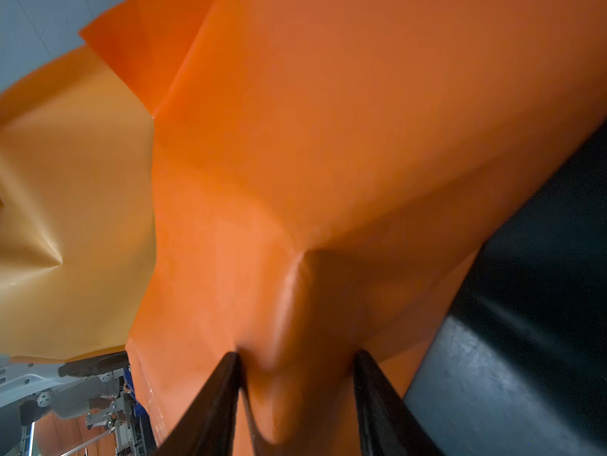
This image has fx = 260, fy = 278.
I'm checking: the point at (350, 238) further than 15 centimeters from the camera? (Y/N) N.
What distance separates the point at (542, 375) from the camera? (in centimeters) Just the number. 9.2
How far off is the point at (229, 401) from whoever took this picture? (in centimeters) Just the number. 7.7
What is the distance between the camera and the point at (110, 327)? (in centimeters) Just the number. 17.4
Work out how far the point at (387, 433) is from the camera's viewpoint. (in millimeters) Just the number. 65
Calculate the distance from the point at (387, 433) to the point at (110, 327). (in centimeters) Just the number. 19.2
